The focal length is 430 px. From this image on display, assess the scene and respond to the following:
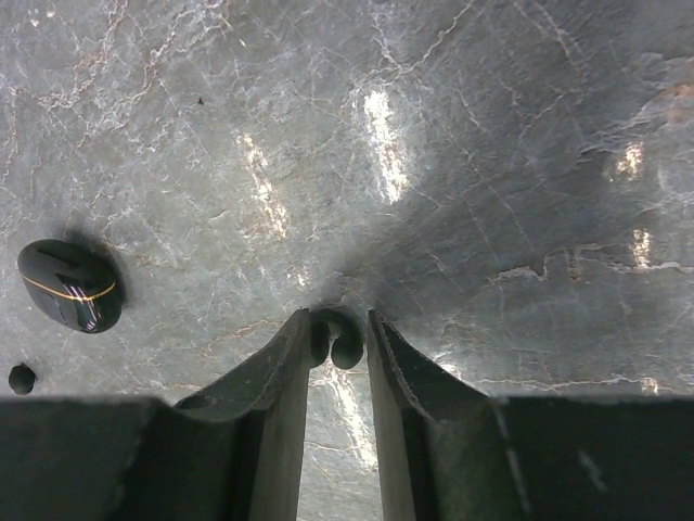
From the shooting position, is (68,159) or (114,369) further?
(114,369)

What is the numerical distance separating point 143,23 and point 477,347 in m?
0.15

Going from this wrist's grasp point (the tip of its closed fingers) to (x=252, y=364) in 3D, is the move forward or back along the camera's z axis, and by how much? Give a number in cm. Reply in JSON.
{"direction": "back", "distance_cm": 5.2}

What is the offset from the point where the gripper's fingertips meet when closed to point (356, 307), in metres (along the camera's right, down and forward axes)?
(0.006, -0.004, 0.004)

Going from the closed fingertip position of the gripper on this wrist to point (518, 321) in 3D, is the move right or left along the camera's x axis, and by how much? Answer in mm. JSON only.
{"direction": "right", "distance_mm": 55}

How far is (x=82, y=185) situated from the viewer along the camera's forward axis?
7.41 inches

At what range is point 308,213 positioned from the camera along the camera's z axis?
142 mm

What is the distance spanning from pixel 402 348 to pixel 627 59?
8.1 cm

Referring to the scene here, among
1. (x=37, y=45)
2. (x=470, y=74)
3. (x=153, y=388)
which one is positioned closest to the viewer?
(x=470, y=74)

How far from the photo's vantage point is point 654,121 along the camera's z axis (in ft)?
0.30

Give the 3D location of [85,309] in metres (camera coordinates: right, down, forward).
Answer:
(-0.123, 0.023, 0.198)

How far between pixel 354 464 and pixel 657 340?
0.14 meters

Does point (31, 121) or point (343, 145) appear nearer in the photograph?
point (343, 145)

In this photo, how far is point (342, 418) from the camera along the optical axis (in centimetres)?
18.7

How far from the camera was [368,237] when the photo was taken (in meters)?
0.14

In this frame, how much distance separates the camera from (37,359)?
0.31 meters

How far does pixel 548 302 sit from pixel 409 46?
80 millimetres

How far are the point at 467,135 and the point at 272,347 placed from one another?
2.92 inches

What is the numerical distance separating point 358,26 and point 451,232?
2.40 inches

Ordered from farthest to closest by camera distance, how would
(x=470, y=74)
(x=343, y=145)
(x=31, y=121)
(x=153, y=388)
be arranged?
(x=153, y=388) → (x=31, y=121) → (x=343, y=145) → (x=470, y=74)

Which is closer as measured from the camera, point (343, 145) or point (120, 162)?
point (343, 145)

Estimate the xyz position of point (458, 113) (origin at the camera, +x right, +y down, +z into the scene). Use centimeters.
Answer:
(2.9, -3.8, 10.8)

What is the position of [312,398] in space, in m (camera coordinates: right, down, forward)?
(-0.014, 0.061, 0.189)

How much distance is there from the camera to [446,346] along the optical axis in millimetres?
144

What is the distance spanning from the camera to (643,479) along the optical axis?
0.100 feet

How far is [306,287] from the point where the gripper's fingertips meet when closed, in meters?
0.02

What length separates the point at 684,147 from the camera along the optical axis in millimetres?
91
